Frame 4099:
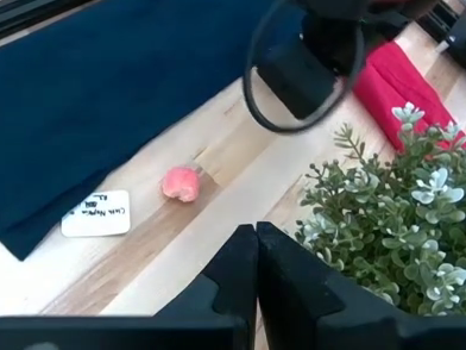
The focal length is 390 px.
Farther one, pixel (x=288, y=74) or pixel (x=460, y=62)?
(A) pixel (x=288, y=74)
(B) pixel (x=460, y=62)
B
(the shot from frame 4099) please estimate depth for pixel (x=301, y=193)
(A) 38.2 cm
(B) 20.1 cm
A
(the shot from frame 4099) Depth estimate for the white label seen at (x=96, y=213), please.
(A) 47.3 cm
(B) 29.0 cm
B
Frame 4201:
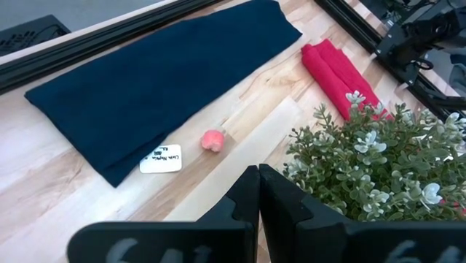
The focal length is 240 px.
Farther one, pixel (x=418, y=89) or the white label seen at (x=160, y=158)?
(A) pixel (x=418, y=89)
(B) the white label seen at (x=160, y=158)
A
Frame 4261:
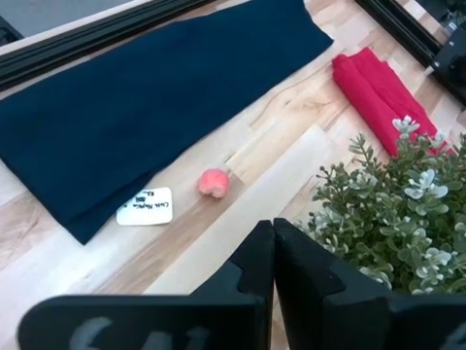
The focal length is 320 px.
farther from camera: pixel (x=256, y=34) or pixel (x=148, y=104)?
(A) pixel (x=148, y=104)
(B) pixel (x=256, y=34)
B
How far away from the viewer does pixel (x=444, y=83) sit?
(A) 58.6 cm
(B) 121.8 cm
A
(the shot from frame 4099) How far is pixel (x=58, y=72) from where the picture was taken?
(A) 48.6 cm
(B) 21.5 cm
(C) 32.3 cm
C
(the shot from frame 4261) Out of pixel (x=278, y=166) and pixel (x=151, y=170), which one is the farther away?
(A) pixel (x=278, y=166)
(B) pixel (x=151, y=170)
A
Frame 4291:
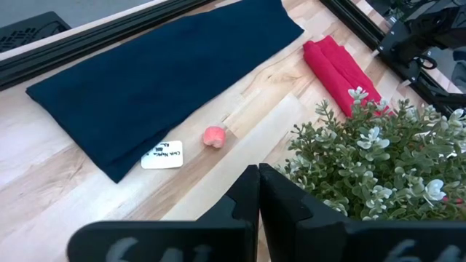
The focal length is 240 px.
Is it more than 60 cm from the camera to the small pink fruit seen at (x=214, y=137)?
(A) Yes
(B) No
B
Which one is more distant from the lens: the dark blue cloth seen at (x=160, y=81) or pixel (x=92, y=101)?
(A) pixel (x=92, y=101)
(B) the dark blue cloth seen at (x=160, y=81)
B
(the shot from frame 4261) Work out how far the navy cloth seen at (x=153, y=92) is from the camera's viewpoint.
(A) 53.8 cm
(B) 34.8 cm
B
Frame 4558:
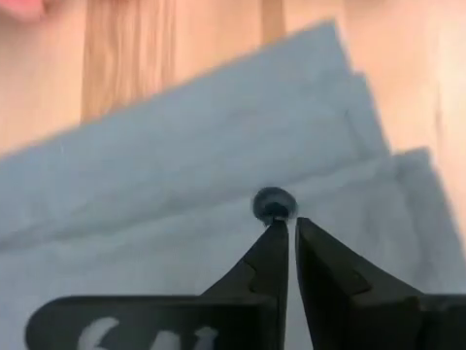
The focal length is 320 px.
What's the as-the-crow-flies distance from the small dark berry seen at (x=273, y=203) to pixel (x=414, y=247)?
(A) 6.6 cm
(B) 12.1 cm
A
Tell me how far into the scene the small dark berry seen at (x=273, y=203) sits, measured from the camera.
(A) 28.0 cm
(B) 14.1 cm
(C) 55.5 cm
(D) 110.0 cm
B
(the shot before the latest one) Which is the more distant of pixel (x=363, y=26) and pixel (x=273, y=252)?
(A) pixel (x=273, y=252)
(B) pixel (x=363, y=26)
B
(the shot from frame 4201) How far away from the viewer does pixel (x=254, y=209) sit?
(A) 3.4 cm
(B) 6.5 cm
B
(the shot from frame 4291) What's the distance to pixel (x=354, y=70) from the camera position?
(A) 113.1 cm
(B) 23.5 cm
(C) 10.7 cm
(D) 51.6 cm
D
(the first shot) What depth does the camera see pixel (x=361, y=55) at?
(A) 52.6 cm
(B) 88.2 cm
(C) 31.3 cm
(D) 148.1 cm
C
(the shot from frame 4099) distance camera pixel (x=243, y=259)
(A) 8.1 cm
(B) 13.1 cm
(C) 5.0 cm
A
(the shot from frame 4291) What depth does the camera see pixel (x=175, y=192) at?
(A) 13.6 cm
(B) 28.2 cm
B
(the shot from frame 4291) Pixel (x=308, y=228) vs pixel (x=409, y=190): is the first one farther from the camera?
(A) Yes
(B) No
B
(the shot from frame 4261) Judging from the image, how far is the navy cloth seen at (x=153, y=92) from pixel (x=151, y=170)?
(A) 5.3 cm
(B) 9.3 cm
B
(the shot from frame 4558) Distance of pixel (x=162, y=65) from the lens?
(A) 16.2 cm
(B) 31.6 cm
A
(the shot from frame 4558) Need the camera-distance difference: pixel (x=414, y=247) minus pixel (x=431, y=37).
-2.3 cm
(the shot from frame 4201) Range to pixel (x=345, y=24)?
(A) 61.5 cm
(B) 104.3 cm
A
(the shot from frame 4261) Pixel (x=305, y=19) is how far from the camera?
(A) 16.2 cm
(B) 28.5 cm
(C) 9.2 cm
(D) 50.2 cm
D
